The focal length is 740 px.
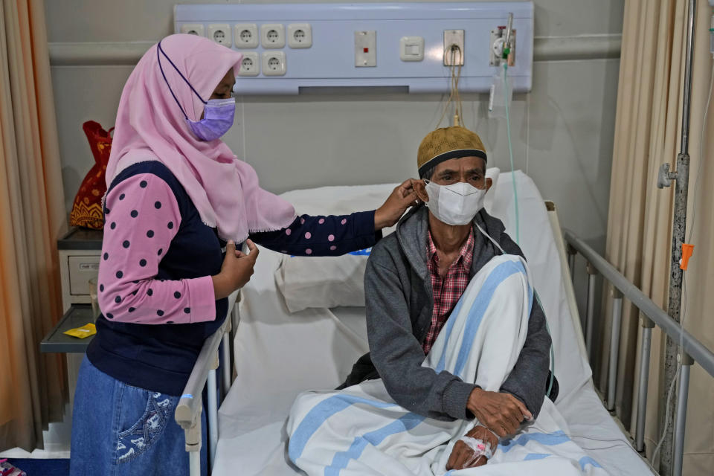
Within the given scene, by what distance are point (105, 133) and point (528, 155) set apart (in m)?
1.59

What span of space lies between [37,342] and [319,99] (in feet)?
4.53

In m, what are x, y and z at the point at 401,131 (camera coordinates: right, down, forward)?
(0.17, -0.42, 2.90)

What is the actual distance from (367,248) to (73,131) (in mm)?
1315

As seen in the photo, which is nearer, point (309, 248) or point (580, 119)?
point (309, 248)

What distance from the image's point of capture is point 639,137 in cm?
254

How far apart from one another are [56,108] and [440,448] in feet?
6.52

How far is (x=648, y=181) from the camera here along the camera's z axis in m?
2.49

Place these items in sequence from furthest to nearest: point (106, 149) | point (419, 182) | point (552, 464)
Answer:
1. point (106, 149)
2. point (419, 182)
3. point (552, 464)

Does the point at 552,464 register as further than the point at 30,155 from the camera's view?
No

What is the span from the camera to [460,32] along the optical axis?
273 cm

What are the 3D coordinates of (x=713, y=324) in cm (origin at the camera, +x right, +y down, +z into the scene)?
(105, 26, 220)

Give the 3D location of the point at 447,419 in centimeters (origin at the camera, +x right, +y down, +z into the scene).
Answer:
(22, 45, 185)

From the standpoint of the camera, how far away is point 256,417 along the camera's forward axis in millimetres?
2125

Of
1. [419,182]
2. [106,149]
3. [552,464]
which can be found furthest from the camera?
[106,149]

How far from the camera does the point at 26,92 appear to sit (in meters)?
2.56

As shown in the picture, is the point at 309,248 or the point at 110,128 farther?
the point at 110,128

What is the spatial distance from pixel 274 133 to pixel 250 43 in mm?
357

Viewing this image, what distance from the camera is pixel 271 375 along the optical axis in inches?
92.7

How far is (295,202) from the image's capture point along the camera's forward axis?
8.98 ft

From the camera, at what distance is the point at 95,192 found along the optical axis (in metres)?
2.65

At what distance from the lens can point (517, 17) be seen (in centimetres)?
273

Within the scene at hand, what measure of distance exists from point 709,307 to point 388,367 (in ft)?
3.38
